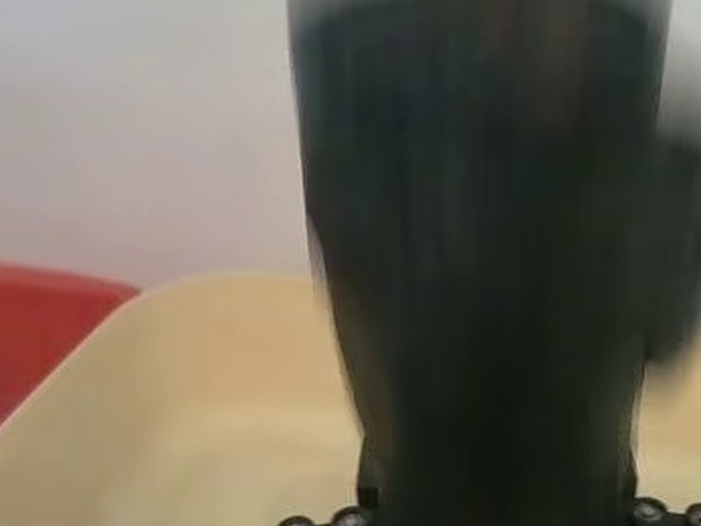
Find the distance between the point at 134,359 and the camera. Close to 356 mm.
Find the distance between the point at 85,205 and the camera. Close to 445 mm.
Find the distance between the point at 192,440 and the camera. Close to 386 mm.
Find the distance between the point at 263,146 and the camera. Close to 406 mm.
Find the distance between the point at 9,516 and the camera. Close to 283 mm.
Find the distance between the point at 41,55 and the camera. Close to 410 mm.
